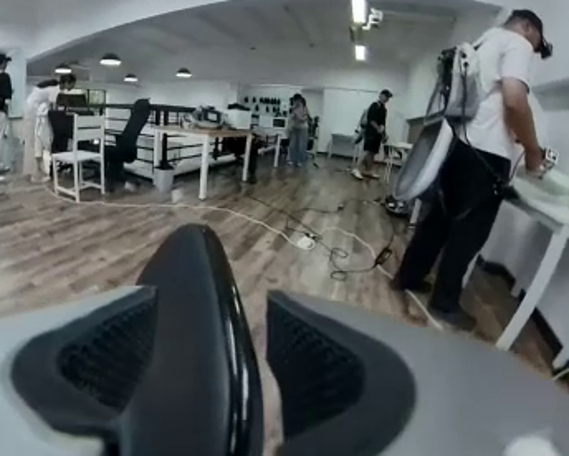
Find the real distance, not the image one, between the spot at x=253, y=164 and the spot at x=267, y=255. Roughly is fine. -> 2.3 m
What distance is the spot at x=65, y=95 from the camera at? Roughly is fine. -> 1.8 m
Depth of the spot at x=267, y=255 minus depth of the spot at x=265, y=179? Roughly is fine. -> -2.1 m
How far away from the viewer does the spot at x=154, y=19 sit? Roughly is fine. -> 2.2 m
